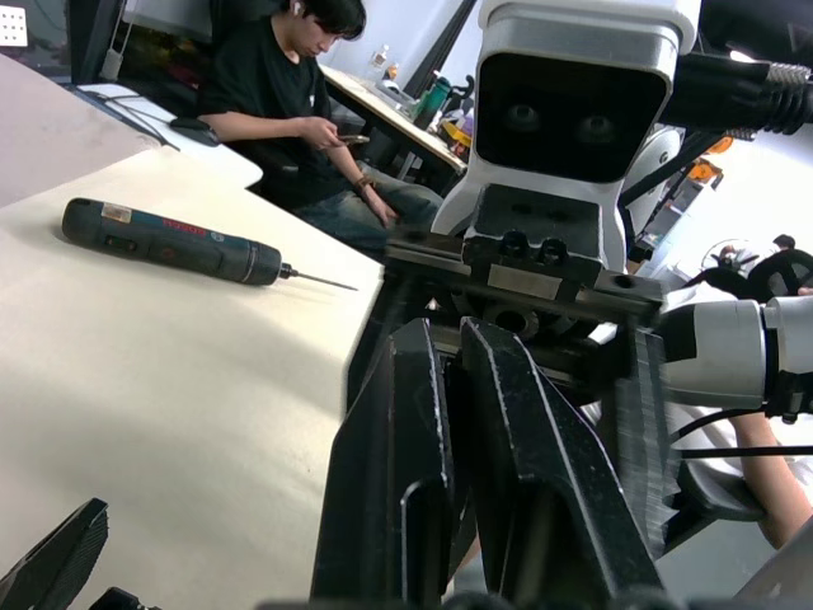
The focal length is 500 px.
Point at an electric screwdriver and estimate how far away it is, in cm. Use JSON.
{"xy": [167, 243], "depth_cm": 38.9}
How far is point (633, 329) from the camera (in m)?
0.128
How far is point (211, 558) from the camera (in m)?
0.244
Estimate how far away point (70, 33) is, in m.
0.846
